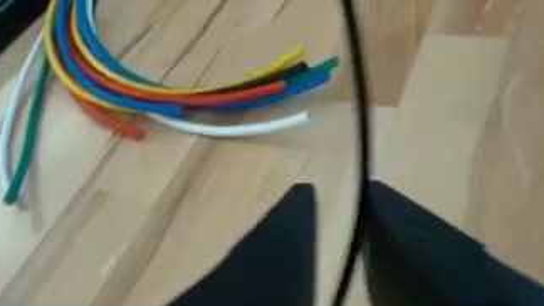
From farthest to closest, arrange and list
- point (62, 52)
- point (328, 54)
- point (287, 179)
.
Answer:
point (62, 52) > point (328, 54) > point (287, 179)

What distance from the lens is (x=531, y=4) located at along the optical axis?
0.857ft

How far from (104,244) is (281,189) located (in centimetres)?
7.7

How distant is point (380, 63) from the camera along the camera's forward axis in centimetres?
26.1

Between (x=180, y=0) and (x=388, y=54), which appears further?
(x=180, y=0)

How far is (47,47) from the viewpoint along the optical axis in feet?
1.066

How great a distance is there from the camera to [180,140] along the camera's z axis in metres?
0.261

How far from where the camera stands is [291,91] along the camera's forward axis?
250mm

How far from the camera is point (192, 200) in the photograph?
0.767ft

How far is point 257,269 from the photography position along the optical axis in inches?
2.72

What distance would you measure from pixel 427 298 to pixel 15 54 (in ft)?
1.164

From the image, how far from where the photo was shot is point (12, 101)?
0.310 metres

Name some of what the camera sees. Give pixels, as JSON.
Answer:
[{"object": "cord", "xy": [340, 291]}]

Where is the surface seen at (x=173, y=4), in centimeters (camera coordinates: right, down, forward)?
(-6.4, -9.7, 35.0)

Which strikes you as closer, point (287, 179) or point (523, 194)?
point (523, 194)

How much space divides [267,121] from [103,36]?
0.159 meters

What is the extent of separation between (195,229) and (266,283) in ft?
0.525

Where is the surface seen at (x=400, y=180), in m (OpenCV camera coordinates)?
(0.050, 0.011, 0.213)
